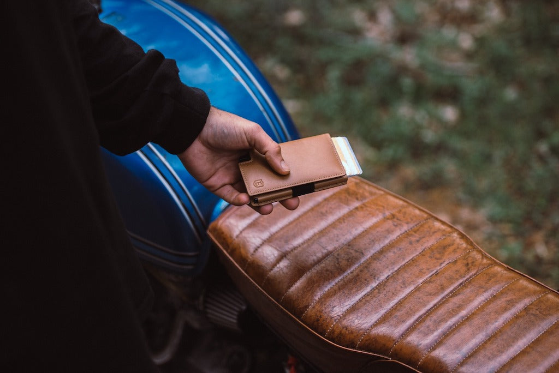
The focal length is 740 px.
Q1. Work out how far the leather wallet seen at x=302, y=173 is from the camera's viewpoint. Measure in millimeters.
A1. 775 mm

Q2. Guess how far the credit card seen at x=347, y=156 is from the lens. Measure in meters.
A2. 0.796 m

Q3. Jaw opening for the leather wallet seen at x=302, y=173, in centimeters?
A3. 5.7 cm

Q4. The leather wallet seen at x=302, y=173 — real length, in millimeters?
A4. 102 mm

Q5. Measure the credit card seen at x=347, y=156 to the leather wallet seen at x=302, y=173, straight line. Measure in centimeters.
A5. 5.6 cm

